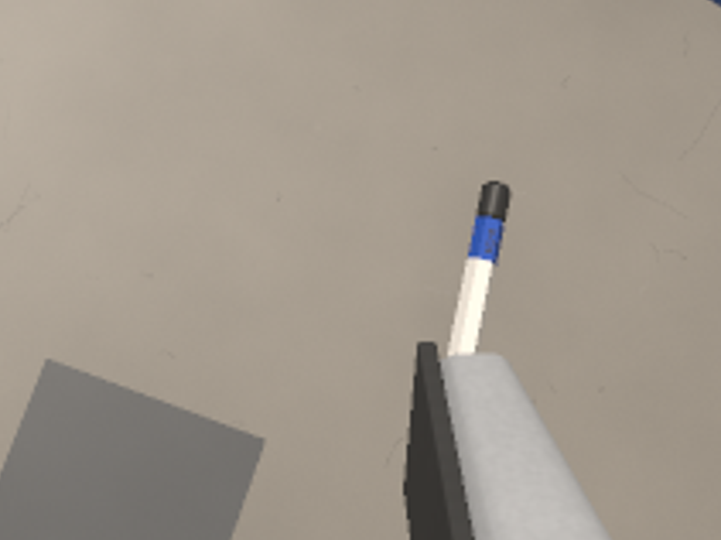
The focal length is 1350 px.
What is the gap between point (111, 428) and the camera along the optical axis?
0.867 ft

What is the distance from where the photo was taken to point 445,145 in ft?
1.106

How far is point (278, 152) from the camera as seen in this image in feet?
1.081

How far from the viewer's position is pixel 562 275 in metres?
0.335

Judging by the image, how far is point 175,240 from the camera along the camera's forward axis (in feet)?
1.053

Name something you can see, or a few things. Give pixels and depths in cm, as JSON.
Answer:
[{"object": "pencil", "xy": [480, 268], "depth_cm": 32.5}, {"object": "cube", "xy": [114, 514], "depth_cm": 26.1}]
